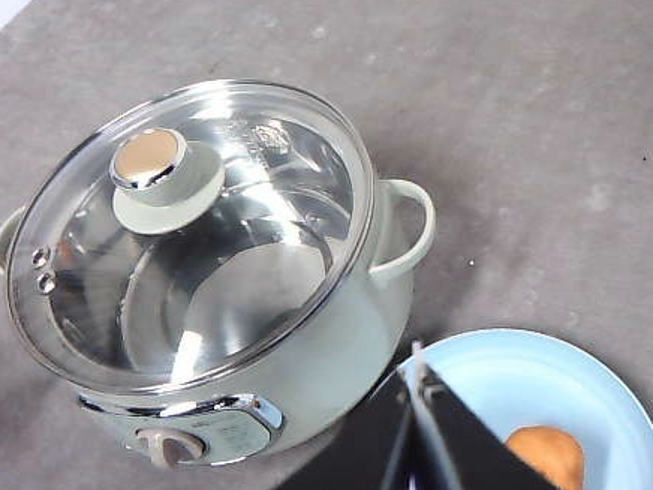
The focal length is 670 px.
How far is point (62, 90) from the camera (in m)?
0.76
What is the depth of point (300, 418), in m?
0.42
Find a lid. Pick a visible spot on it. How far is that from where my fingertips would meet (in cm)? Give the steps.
Where the fingertips would meet: pixel (414, 384), depth ≈ 13.4 cm
Lid: pixel (208, 188), depth ≈ 39.5 cm
Ahead = object depth − fingertip depth = 39.5 − 13.4 = 26.1 cm
Right of the fingertips ≈ -12.0 cm
Down from the fingertips ≈ -6.5 cm
Distance = √(ahead² + right² + down²) = √(26.1² + (-12.0)² + (-6.5)²) = 29.5 cm
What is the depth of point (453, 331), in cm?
50.4
